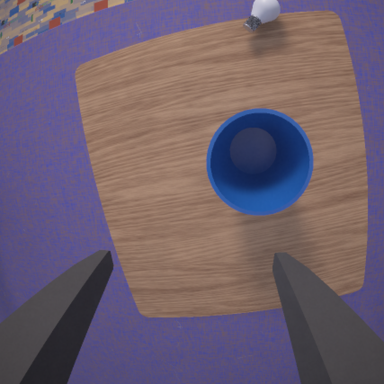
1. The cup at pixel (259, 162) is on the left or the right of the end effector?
right
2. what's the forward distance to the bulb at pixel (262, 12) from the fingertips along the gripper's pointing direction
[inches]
5.4 in
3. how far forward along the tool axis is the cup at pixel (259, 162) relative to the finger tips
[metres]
0.142 m
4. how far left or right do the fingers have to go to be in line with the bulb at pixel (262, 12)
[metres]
0.059 m to the right
